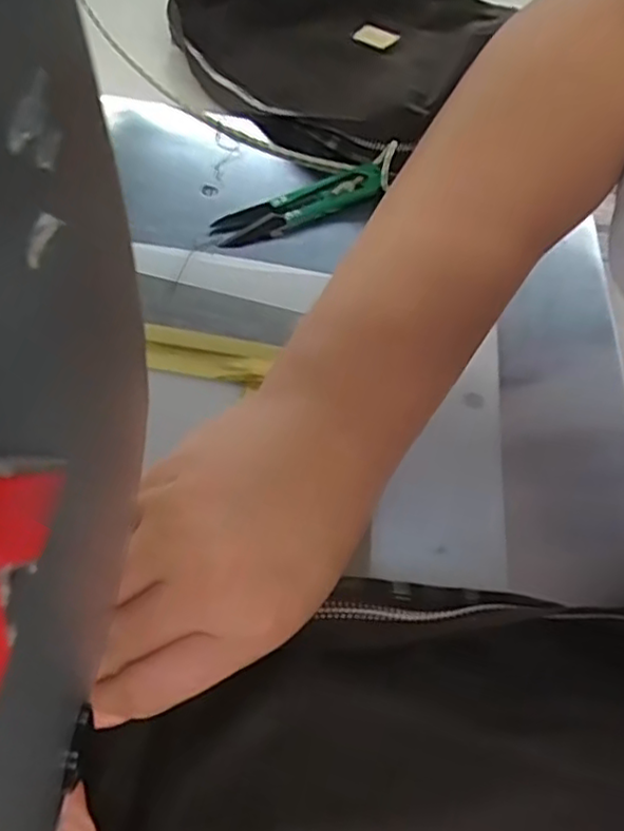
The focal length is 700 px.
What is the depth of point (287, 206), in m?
0.390
